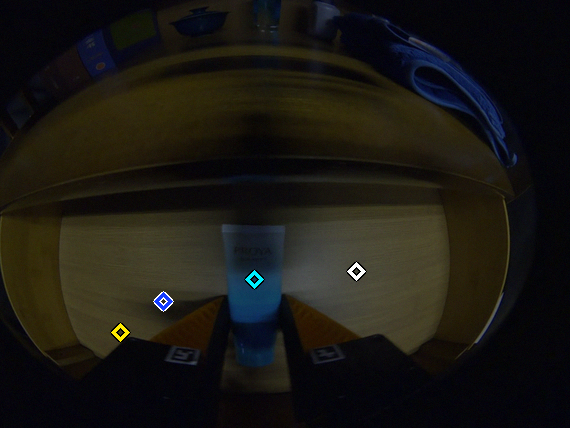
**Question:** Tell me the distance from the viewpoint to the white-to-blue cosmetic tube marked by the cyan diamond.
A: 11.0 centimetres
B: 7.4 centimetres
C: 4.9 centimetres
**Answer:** A

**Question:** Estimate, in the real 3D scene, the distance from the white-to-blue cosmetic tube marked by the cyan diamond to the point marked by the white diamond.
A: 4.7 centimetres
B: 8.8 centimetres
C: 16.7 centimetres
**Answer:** B

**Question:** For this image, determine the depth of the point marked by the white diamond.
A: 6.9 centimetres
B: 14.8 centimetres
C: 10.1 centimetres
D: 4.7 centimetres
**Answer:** B

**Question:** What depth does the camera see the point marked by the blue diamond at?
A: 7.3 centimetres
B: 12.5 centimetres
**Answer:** B

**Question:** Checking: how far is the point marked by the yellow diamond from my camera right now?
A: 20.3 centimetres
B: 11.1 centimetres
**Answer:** B

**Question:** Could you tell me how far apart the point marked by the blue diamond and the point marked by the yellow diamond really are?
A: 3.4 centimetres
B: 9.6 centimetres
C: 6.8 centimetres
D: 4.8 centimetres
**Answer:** B

